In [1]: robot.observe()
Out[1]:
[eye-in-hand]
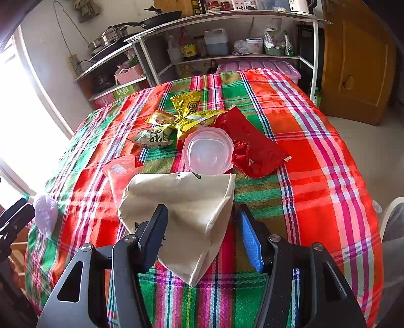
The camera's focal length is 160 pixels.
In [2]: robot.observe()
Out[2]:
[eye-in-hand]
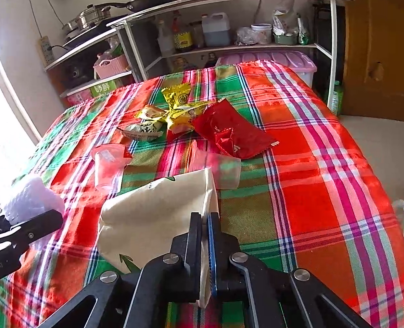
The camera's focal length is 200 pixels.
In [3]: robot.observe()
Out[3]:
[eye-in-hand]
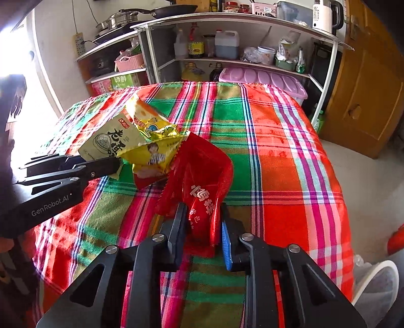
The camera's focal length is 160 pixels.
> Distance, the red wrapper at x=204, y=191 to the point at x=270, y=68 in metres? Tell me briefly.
About 1.108 m.
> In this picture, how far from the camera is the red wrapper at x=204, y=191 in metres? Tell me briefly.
Maybe 0.109 m.
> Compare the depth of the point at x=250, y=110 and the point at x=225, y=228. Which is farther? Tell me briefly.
The point at x=250, y=110 is the farther one.
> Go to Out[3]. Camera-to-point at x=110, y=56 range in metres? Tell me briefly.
0.780 m or so.
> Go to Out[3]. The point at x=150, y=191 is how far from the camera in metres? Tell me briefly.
Estimated at 0.139 m.
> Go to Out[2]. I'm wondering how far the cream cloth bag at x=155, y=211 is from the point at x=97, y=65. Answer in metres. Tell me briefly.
The distance is about 1.151 m.
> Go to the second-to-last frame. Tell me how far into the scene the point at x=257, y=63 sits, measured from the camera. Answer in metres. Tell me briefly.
The camera is 0.370 m from the point at x=257, y=63.
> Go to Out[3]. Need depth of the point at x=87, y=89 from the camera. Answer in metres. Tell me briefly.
Estimated at 0.941 m.
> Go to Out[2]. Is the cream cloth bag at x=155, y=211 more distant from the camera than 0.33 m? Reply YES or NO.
NO
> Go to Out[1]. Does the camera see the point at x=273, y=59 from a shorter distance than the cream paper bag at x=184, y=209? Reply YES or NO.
NO
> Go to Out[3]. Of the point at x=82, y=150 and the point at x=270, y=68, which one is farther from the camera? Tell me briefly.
The point at x=270, y=68, I'd say.
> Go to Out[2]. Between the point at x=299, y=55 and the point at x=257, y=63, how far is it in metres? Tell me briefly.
They're about 0.847 m apart.
